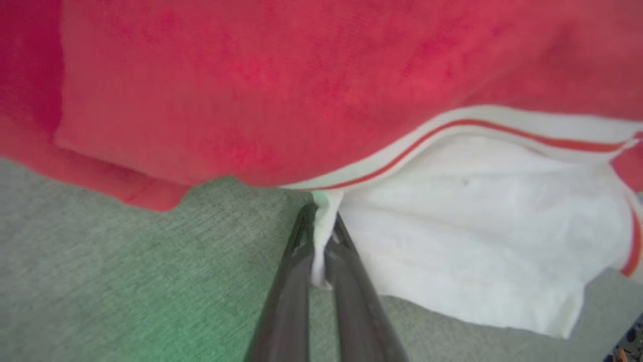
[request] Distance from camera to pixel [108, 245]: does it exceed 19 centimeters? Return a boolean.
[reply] false
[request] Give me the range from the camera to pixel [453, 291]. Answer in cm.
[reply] around 9.5 centimeters
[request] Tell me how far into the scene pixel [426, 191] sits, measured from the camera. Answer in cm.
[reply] around 8.4 centimeters
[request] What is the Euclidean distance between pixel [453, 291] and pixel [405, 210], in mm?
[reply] around 41 millimeters
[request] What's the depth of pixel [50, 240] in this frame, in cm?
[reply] around 7.6 centimeters
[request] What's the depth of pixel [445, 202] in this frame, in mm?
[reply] around 86 millimeters
